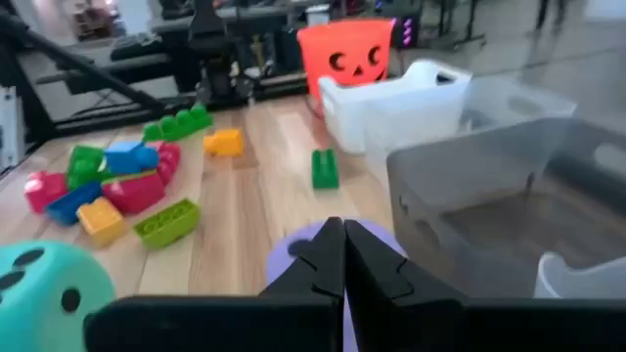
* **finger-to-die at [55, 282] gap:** 197 millimeters
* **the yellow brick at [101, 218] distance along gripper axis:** 210 millimeters
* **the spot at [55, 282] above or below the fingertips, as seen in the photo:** below
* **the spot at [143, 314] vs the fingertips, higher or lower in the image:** lower
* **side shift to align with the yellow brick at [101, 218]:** 242 millimeters left
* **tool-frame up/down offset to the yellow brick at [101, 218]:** 107 millimeters down
